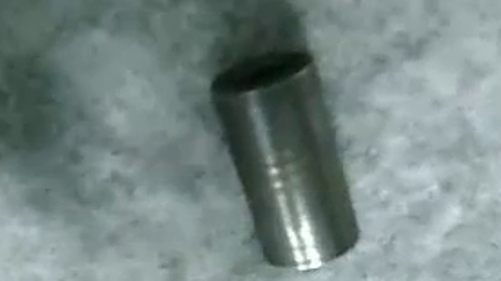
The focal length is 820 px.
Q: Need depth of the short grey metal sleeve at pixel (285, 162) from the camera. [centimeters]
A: roughly 13cm
